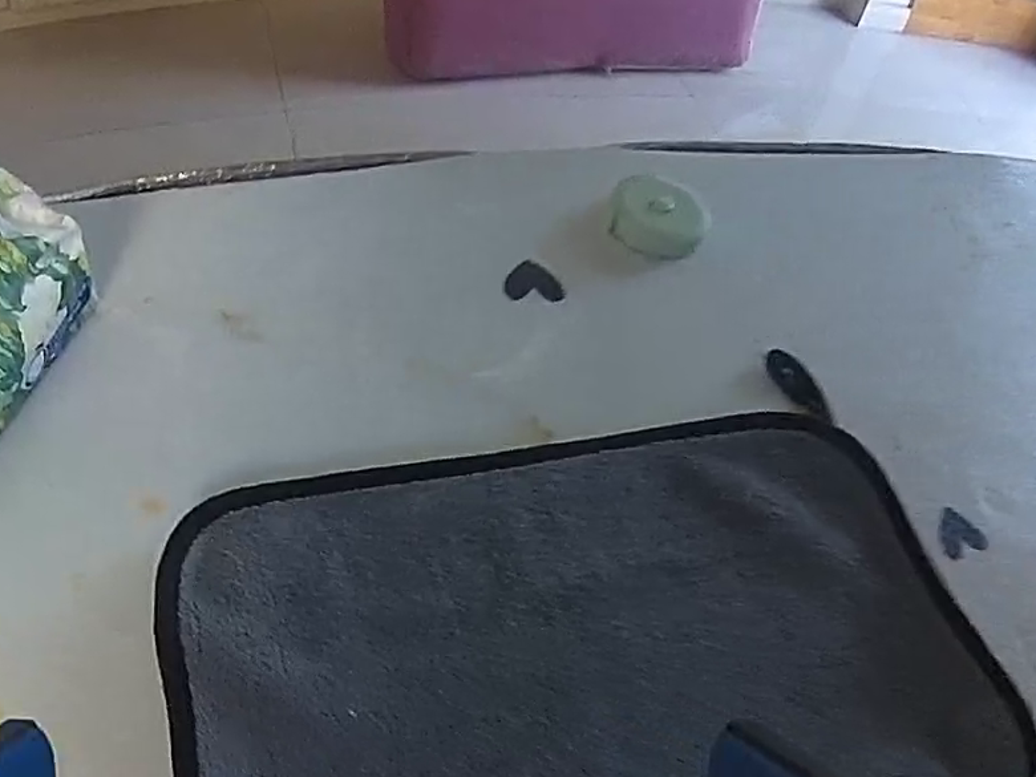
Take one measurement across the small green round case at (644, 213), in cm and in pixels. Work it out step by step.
Actual size ≈ 5.0 cm
Edge pixels: (609, 196), (702, 243)
Size in pixels = √((702 - 609)² + (243 - 196)²) = 104 px
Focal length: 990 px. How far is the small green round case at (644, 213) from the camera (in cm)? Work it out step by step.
Distance = focal length · actual size / size in pixels = 990 · 5.0 / 104 = 47.6 cm
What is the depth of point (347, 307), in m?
0.425
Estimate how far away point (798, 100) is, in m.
1.798
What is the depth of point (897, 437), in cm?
40.8
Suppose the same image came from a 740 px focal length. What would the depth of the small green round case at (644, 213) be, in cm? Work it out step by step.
Distance = focal length · actual size / size in pixels = 740 · 5.0 / 104 = 35.6 cm
